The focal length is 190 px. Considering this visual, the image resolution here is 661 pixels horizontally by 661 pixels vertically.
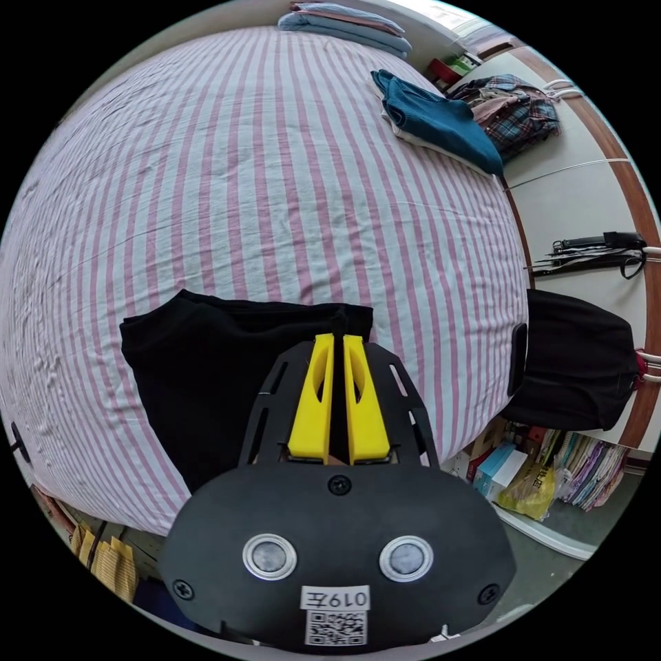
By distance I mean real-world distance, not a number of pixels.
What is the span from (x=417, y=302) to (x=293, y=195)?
0.268 metres

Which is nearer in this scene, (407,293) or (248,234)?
(248,234)

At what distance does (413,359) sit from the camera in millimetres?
319

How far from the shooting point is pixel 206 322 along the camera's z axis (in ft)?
0.659

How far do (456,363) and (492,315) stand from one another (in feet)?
0.605

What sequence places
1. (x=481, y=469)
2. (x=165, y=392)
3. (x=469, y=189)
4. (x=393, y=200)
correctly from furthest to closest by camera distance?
(x=481, y=469)
(x=469, y=189)
(x=393, y=200)
(x=165, y=392)

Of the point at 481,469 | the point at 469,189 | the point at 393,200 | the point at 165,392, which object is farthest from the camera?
the point at 481,469

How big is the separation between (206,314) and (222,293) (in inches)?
1.73

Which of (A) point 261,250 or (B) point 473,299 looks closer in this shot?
(A) point 261,250

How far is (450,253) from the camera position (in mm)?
337

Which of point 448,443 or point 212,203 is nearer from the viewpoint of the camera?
point 212,203

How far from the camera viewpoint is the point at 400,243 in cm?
30.2

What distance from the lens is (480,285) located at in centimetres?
36.7

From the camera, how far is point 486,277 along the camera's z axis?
0.374m

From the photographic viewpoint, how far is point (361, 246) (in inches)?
11.13

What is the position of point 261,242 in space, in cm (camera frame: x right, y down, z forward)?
(-9.9, -12.6, 24.0)

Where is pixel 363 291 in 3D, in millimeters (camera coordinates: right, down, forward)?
(46, -65, 287)

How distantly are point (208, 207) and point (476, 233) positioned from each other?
0.562 meters

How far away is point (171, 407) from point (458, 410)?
544 millimetres

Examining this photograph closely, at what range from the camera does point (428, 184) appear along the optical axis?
0.318m

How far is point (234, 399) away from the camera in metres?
0.227

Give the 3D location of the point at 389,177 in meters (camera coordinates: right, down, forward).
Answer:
(0.108, -0.301, 0.291)

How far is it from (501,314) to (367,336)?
1.410 ft
